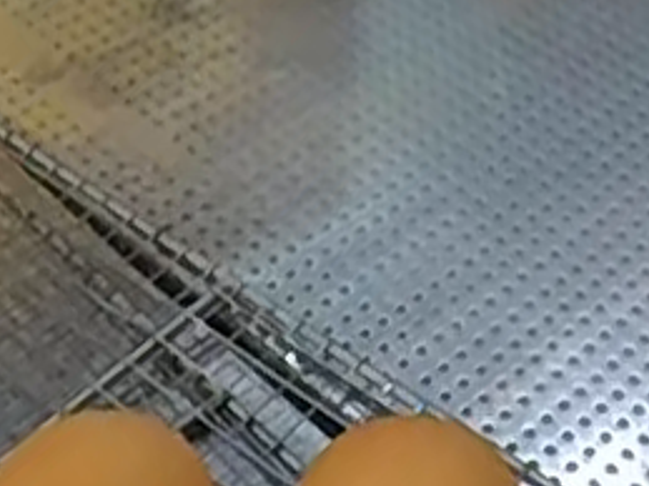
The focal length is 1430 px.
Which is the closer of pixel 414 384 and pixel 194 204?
pixel 414 384

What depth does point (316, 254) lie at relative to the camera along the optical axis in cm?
78.3

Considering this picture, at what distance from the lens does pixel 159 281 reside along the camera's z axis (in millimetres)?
759

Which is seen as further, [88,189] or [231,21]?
[231,21]

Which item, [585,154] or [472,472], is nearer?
[472,472]

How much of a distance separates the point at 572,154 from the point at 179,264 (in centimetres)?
25.3

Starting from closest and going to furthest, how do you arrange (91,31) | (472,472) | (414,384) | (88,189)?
(472,472) → (414,384) → (88,189) → (91,31)

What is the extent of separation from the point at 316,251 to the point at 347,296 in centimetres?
3.8

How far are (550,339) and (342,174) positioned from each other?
6.63 inches

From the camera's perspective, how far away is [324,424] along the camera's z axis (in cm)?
69.7

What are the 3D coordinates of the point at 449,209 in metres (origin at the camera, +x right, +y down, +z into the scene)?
(0.071, -0.019, 0.816)

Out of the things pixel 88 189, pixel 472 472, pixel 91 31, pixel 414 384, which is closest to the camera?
pixel 472 472

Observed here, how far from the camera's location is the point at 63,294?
757 mm

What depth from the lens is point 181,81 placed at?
88.3 cm

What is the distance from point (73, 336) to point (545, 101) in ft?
1.113

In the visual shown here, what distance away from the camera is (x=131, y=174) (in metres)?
0.814

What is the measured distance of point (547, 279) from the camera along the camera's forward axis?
0.775 meters

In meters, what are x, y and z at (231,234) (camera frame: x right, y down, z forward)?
(-0.050, -0.005, 0.787)

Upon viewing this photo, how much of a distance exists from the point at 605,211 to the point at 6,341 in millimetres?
342

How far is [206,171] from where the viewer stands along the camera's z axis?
2.702 ft

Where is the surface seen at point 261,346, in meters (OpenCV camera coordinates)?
(-0.031, 0.052, 0.720)

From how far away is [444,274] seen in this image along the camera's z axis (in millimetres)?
774

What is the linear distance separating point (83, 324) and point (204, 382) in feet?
0.253
